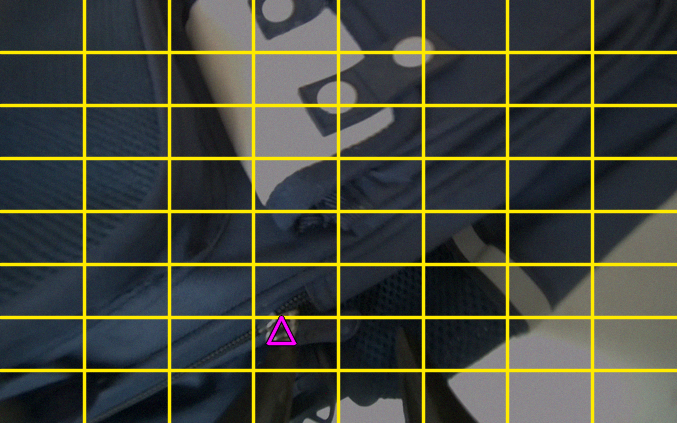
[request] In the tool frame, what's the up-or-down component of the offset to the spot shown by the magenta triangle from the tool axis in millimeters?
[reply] 14 up
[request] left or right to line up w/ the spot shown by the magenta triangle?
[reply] left
